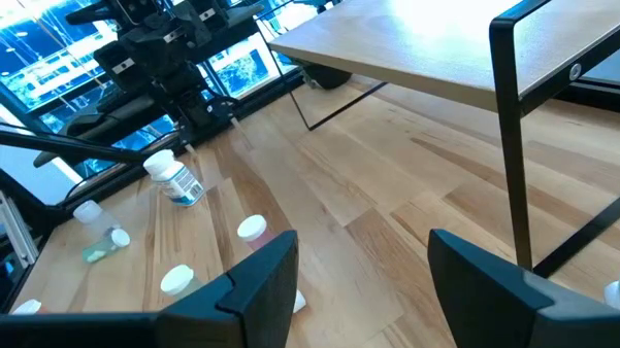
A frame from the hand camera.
1. What move in the plane perpendicular to the gripper's axis makes the tool tip face the cap seen at (x=177, y=278) head-on in inches? Roughly is fine.
6 in to the left and 5 in down
2. Please report the left/right offset of the small pink bottle seen at (x=253, y=231) from the gripper. Measure in inches. Roughly is fine.
3 in to the left
3. How far apart are the jaw tips and the white vial seen at (x=172, y=176) in inches? Roughly is fine.
17 in
4. Robot, how far forward along the tool axis is the small pink bottle seen at (x=253, y=231) from your fingertips in inches? Roughly is fine.
7 in
5. Give the depth of the cap seen at (x=177, y=278) relative to the camera. Measure in inches. Roughly is fine.
11 in
